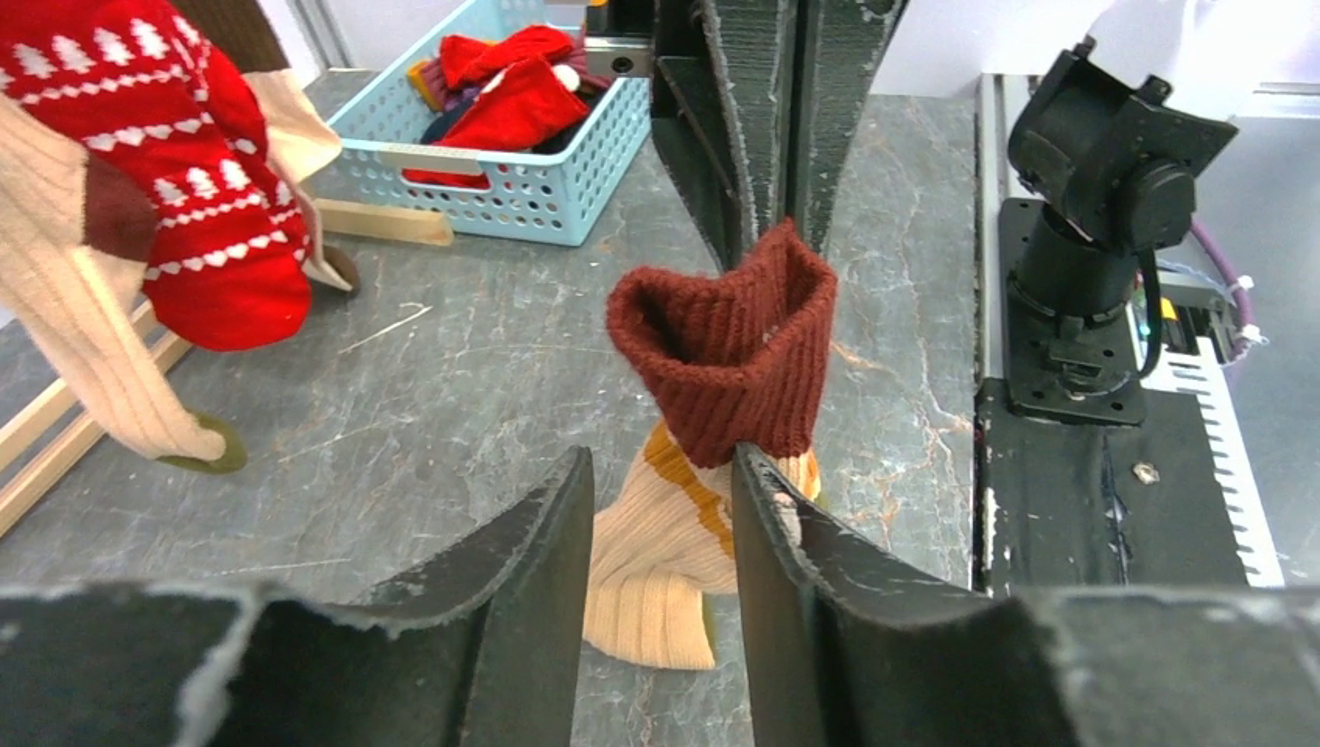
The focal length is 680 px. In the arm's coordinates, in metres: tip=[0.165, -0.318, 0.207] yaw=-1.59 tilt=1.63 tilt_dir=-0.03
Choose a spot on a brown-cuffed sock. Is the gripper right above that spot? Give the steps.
Brown-cuffed sock: at (721, 338)
Where the gripper would land: (661, 459)
Offset right in the image ~ 0.016 m
Offset up in the image ~ -0.001 m
Image right, in the arm's axes = (cos(yaw), sin(yaw)) = (cos(-1.59), sin(-1.59)) = (-0.019, -1.000)
Image up, in the arm's axes = (-sin(yaw), cos(yaw)) = (1.000, -0.019)
Move = offset right * image right + offset up * image up = 0.016 * (-0.019, -1.000) + (-0.001) * (1.000, -0.019) = (-0.001, -0.016) m
Goal = tip + move = (0.165, -0.318) + (-0.001, -0.016) = (0.164, -0.334) m
Length of the move = sqrt((-0.001)**2 + (-0.016)**2) = 0.016 m
Lined up (within 0.02 m)? 0.016 < 0.02, so yes
